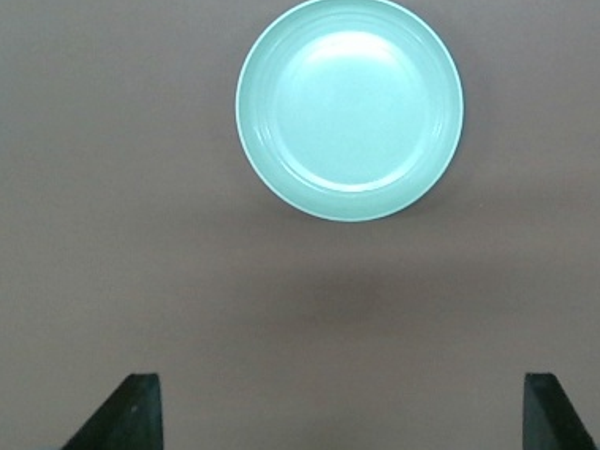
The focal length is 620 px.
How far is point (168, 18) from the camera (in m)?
0.545
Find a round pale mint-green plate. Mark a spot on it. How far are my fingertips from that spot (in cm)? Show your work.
Where the fingertips would meet: pixel (344, 386), depth ≈ 16.4 cm
Round pale mint-green plate: pixel (349, 106), depth ≈ 55.0 cm
Ahead = object depth − fingertip depth = 55.0 − 16.4 = 38.6 cm
Right of the fingertips ≈ -2.0 cm
Down from the fingertips ≈ -10.4 cm
Total distance = √(ahead² + right² + down²) = √(38.6² + (-2.0)² + (-10.4)²) = 40.0 cm
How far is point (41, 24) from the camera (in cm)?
54.6
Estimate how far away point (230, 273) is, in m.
0.578
